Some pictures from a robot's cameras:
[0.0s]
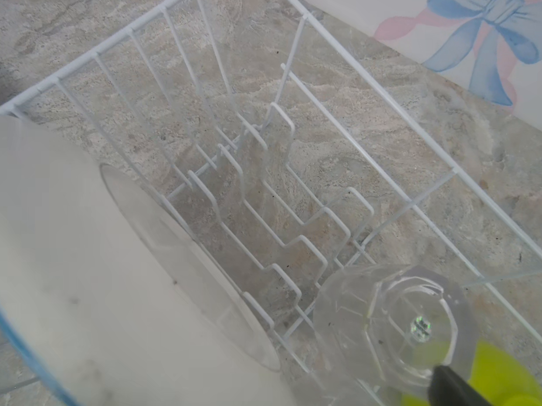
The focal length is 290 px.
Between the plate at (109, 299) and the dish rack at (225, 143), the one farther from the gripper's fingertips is the dish rack.
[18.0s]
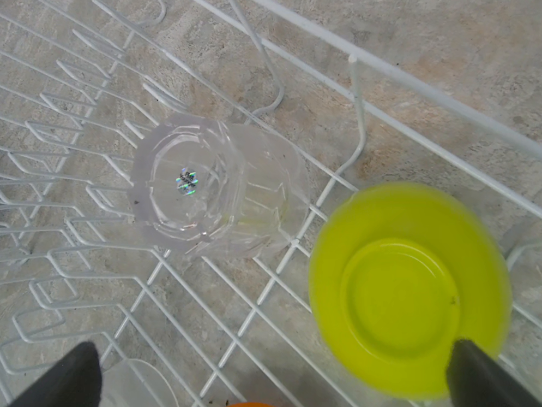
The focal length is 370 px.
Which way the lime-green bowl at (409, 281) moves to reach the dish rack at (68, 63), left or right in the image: left.
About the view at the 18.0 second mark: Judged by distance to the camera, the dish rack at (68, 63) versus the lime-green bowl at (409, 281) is farther.
